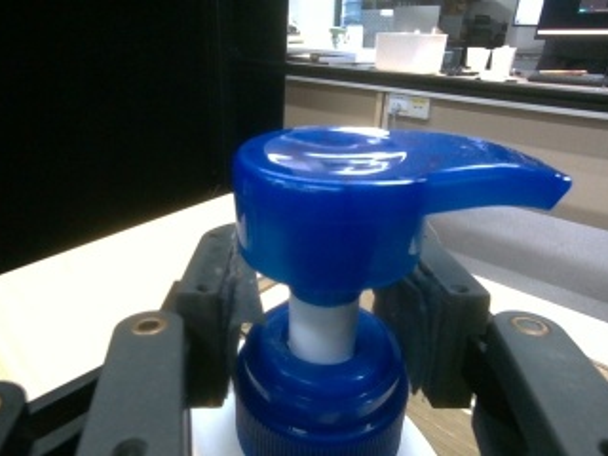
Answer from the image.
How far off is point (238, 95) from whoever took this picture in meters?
1.51
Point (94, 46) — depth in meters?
1.18
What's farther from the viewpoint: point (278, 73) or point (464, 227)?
point (464, 227)
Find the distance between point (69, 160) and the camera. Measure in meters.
1.24
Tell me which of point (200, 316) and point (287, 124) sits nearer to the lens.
point (200, 316)
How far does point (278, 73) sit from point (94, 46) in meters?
0.58
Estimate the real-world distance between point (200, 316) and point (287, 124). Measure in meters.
2.03
